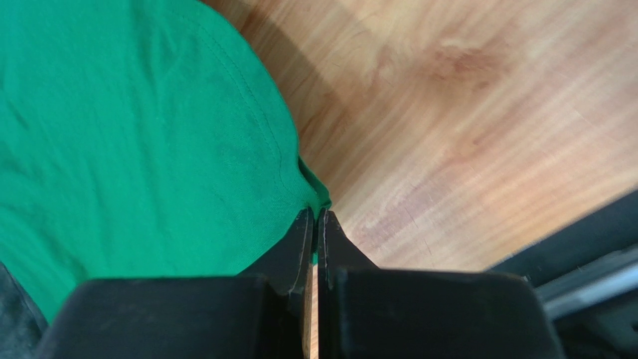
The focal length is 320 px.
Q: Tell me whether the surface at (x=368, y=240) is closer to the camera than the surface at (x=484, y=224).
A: no
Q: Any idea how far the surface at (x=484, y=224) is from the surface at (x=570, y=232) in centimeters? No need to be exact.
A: 5
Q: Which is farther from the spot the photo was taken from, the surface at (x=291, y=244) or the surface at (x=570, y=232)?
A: surface at (x=570, y=232)
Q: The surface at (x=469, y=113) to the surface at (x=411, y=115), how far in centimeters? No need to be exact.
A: 4
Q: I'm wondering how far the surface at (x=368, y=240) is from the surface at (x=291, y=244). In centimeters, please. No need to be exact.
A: 17
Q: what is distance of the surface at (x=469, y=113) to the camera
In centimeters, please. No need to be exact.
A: 20
